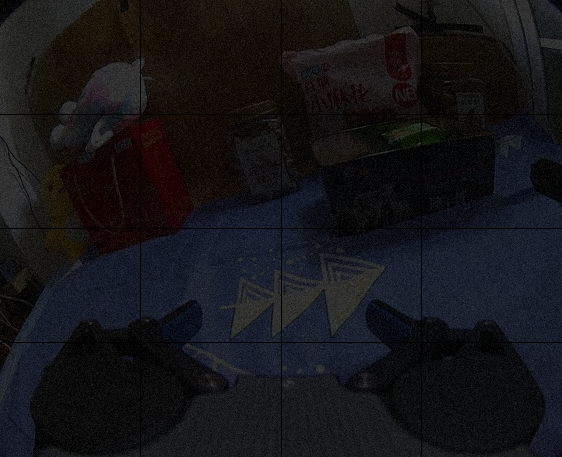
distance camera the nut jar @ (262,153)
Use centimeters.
38.1 centimeters

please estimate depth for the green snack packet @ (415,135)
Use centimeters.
24.0 centimeters

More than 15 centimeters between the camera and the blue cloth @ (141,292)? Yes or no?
yes

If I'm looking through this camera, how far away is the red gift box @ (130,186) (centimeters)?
36.6 centimeters

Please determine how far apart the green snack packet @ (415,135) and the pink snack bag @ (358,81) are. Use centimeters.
16.8 centimeters

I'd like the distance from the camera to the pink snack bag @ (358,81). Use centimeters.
33.9 centimeters

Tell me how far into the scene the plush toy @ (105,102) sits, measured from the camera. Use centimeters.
27.7 centimeters

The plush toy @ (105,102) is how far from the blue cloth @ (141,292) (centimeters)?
28.3 centimeters

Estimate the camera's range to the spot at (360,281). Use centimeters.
21.4 centimeters

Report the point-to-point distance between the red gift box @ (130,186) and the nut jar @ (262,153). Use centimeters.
22.3 centimeters

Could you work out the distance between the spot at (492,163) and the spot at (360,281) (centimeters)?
20.5 centimeters

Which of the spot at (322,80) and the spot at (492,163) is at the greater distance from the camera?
the spot at (322,80)

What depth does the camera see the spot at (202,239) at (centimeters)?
35.2 centimeters

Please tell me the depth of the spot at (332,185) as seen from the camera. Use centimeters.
23.6 centimeters

